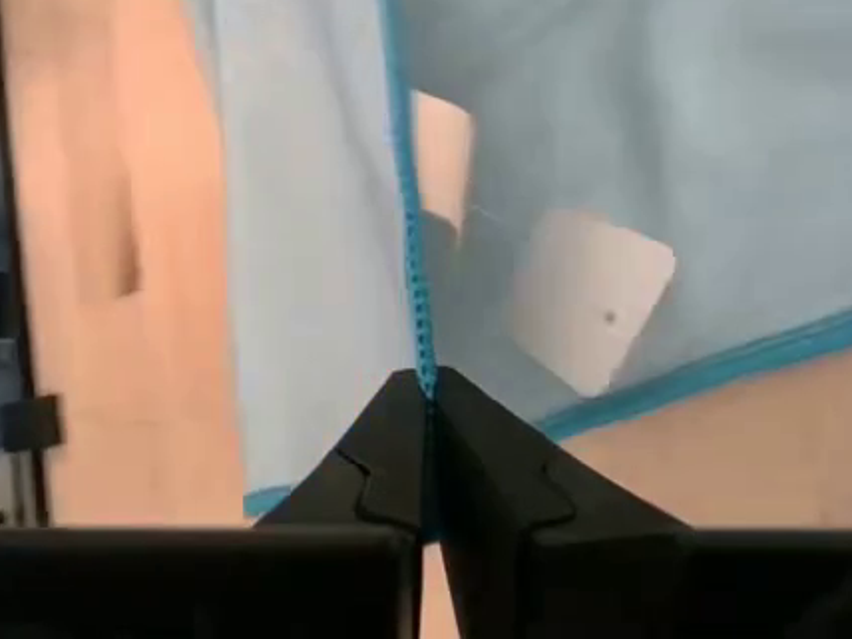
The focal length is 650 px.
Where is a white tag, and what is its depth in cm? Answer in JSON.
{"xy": [596, 271], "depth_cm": 16.6}
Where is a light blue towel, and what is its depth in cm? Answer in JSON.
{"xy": [719, 74], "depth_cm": 14.9}
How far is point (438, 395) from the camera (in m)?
0.092
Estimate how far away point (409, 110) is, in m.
0.192
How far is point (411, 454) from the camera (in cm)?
7.3
